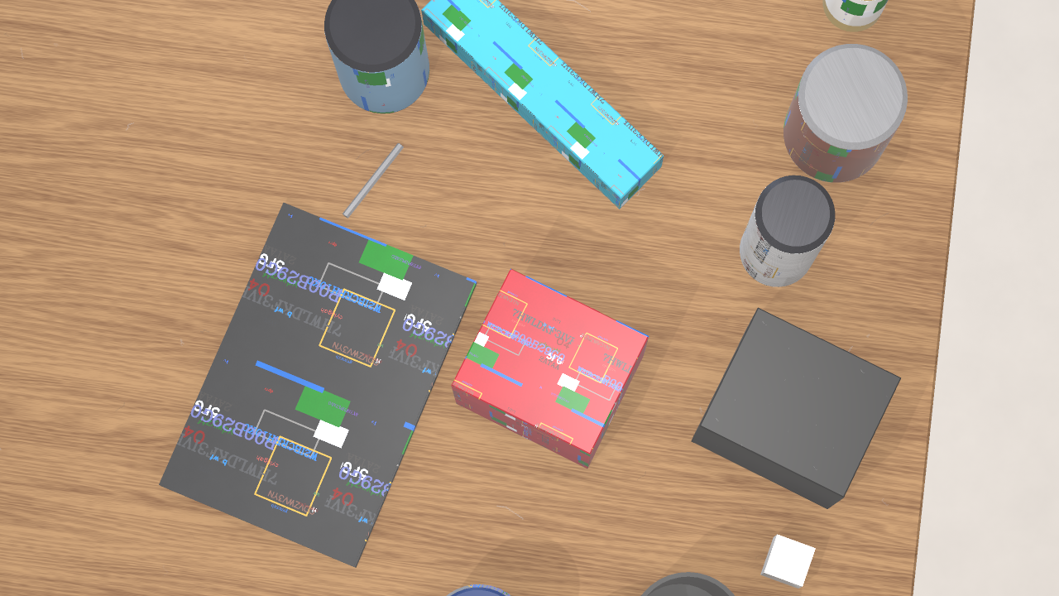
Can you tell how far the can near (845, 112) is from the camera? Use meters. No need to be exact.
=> 1.6 metres
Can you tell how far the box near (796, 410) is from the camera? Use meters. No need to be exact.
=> 1.6 metres
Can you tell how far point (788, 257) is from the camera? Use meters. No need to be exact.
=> 1.6 metres
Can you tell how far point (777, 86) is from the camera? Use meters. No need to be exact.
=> 1.7 metres
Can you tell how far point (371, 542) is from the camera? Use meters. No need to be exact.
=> 1.7 metres
